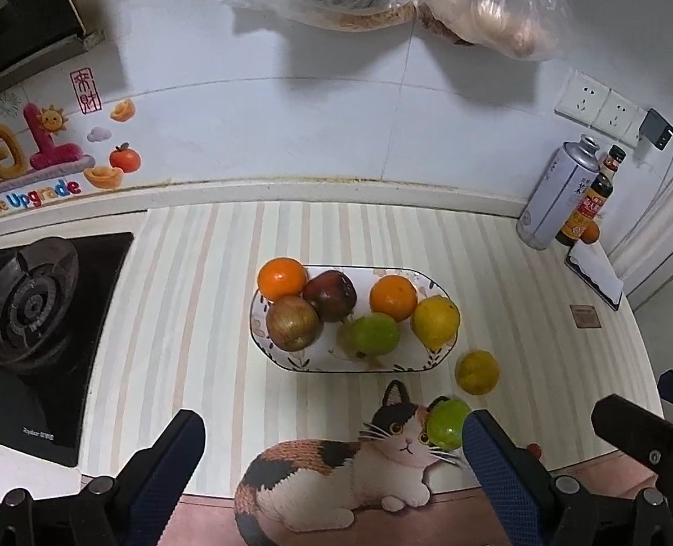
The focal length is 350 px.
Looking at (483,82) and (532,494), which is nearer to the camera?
(532,494)

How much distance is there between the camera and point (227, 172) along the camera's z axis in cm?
55.2

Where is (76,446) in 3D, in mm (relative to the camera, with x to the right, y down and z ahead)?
(-349, 218, 317)

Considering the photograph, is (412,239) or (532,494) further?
(412,239)

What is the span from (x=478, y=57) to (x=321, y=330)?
447 mm

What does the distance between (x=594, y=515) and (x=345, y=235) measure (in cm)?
52.9

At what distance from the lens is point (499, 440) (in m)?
0.09

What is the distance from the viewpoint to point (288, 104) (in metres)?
0.46

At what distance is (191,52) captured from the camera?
1.203 ft

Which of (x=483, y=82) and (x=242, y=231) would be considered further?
(x=242, y=231)

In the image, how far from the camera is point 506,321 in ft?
1.61

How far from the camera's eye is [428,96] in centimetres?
45.2

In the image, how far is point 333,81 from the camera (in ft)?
1.42

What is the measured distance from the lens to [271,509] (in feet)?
1.03

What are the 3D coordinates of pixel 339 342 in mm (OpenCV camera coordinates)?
(3, 89, 441)

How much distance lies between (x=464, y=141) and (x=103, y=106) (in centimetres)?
57.7

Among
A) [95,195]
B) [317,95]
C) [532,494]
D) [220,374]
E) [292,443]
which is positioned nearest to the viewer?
[532,494]

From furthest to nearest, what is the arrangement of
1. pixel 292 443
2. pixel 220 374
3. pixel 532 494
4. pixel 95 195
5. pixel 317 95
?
1. pixel 95 195
2. pixel 317 95
3. pixel 220 374
4. pixel 292 443
5. pixel 532 494

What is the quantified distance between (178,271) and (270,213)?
0.607 feet

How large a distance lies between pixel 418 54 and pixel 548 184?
1.018 feet

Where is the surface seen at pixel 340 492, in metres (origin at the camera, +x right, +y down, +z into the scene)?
(0.006, 0.247, 0.334)

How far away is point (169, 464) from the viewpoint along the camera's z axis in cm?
7.7

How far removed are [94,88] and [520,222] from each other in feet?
2.54
